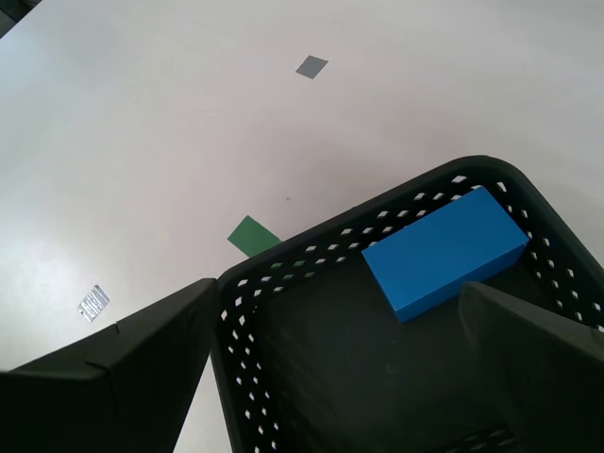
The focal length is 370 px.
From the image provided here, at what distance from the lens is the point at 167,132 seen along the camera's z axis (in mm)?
364

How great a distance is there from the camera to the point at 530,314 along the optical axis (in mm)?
80

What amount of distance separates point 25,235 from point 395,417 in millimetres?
384

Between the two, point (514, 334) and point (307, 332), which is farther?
point (307, 332)

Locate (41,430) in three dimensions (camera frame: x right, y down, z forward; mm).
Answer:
(-33, 25, 45)

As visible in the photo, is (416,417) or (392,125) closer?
(416,417)

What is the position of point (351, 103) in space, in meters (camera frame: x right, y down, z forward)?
(0.037, -0.106, 0.310)

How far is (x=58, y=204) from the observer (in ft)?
1.21

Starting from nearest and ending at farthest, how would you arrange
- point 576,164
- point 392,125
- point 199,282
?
1. point 199,282
2. point 576,164
3. point 392,125

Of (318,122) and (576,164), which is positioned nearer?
(576,164)

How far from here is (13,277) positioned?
0.35 m

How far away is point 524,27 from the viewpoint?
288mm

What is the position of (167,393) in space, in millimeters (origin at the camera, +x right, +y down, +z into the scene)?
(-29, 34, 76)

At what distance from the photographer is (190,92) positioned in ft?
1.24

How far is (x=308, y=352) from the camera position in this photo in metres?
0.25

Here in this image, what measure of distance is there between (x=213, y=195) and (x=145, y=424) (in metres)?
0.26

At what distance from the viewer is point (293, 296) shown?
0.27 metres

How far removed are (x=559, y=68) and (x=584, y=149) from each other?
7.1 cm

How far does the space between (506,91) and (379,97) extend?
9.5 cm

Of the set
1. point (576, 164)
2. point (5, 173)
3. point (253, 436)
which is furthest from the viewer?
point (5, 173)

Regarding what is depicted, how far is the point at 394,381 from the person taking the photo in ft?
0.73

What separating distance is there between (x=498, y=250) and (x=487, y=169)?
1.83 inches
